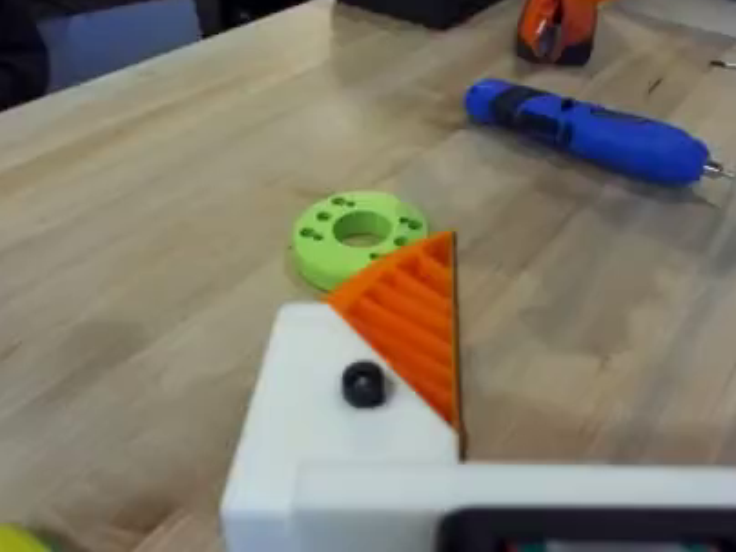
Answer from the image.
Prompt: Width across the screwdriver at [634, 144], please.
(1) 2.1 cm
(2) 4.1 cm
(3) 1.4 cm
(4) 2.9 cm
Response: 2

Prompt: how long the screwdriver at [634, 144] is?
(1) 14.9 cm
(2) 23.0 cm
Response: 2

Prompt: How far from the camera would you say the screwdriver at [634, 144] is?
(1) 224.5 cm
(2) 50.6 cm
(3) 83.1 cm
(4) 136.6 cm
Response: 2

